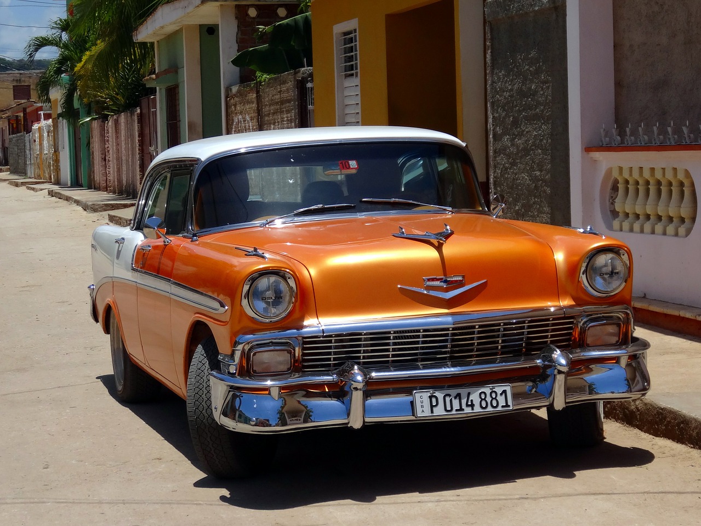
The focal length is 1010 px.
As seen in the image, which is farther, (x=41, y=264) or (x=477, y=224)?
(x=41, y=264)

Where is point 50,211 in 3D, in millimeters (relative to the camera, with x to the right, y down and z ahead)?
(-7683, -1318, 25810)

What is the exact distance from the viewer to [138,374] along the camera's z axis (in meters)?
5.95

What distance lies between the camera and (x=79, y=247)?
1585 centimetres

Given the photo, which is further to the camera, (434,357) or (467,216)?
(467,216)

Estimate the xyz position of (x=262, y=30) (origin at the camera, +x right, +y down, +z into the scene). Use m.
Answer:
(-1.60, -4.22, 18.33)

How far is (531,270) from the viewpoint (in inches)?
167

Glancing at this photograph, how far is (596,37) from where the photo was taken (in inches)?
317

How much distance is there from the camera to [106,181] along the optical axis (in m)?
33.6

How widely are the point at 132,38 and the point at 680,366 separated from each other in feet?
66.4

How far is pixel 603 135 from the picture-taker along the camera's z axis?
7.94 m

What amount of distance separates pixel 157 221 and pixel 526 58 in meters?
4.79

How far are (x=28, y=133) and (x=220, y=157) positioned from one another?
58278 millimetres

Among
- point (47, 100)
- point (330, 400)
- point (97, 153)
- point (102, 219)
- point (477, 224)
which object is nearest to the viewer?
point (330, 400)

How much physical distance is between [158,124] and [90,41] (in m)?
9.31

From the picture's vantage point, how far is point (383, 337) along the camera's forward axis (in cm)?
400

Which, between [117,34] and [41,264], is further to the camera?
[117,34]

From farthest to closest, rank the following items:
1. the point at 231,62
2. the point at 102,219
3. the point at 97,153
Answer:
the point at 97,153, the point at 102,219, the point at 231,62

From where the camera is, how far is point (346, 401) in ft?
12.8

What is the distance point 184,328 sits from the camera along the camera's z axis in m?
4.53

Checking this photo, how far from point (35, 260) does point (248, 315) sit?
10954mm

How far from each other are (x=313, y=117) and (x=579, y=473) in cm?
1127

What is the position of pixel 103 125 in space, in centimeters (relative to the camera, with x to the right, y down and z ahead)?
(-825, -457, 3369)
